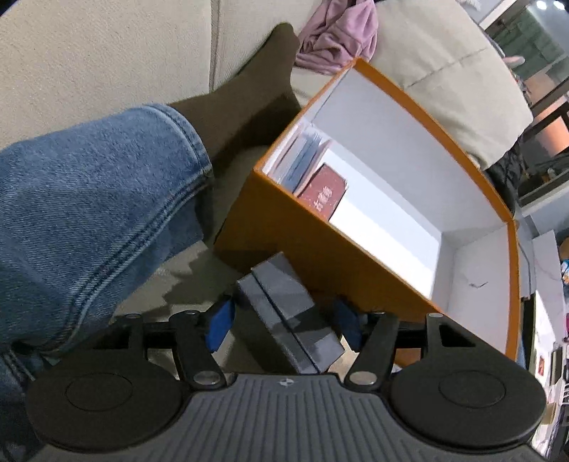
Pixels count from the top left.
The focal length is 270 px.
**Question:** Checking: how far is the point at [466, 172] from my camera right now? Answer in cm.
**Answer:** 26.0 centimetres

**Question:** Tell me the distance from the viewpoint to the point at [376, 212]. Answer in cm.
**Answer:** 30.9 centimetres

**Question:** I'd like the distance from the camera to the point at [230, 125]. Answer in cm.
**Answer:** 23.2 centimetres

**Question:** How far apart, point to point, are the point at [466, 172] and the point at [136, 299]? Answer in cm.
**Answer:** 36.7 centimetres

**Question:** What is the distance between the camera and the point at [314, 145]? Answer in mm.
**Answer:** 163 millimetres

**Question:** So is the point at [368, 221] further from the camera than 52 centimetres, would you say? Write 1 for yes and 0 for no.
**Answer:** 0

